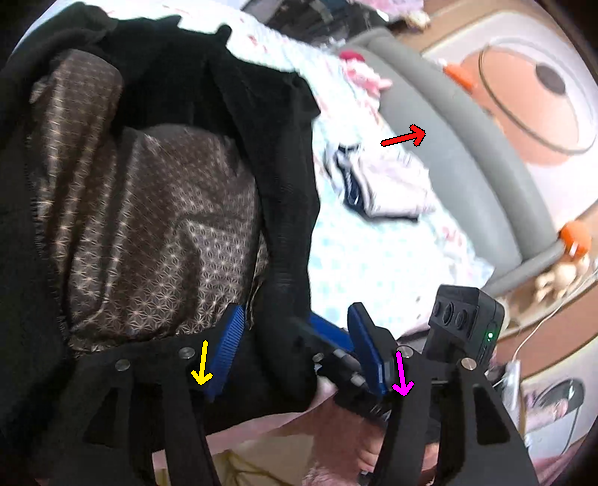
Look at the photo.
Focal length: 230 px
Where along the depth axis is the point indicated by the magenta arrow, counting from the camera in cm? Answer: Approx. 5.5 cm
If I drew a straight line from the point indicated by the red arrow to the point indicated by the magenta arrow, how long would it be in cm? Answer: Approx. 104.6 cm
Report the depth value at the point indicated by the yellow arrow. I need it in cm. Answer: Approx. 6.0 cm
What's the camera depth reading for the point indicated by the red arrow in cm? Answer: Approx. 79.1 cm
